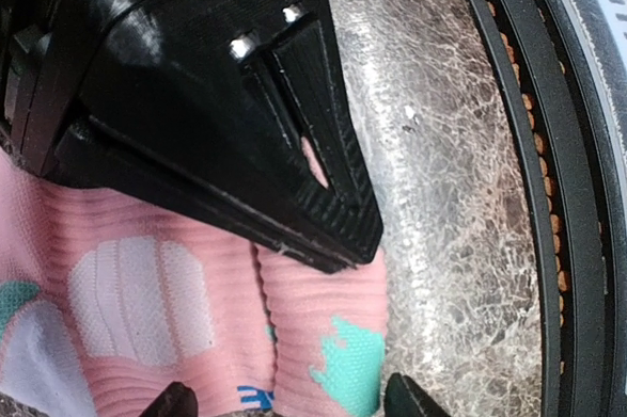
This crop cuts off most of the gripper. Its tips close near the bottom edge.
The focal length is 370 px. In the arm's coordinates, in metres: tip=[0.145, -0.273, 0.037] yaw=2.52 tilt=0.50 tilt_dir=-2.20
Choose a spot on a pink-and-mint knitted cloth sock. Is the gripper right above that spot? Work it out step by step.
Pink-and-mint knitted cloth sock: at (98, 299)
Spot straight below the gripper: (292, 399)
Error right in the picture ≈ -0.061 m
Error up in the picture ≈ 0.027 m
Picture right, in the arm's axes = (cos(yaw), sin(yaw)) = (cos(2.52), sin(2.52)) = (-0.813, 0.582)
Picture up, in the arm's axes = (-sin(yaw), cos(yaw)) = (-0.582, -0.813)
Move = error right · picture right + error up · picture up = -0.061 · (-0.813, 0.582) + 0.027 · (-0.582, -0.813) = (0.034, -0.057) m
Goal = tip + move = (0.145, -0.273) + (0.034, -0.057) = (0.179, -0.330) m
Distance to move = √(0.034² + (-0.057)²) = 0.066 m
Lined up (within 0.02 m)? 0.066 ≥ 0.02, so no
